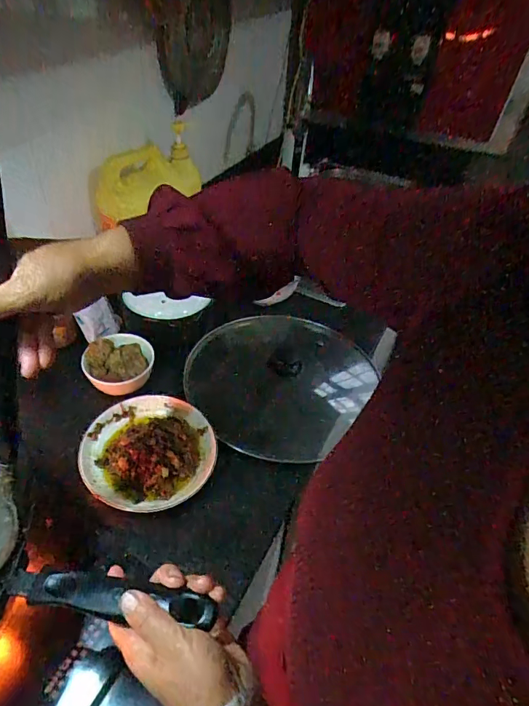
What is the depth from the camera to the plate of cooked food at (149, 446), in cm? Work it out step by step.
Edge pixels: (78, 453), (217, 453)
Actual size across the view ≈ 20.9 cm
Apparent size = 217 - 78 = 139 px
Focal length ≈ 440 px
Depth = focal length · actual size / apparent size = 440 · 20.9 / 139 = 66.2 cm
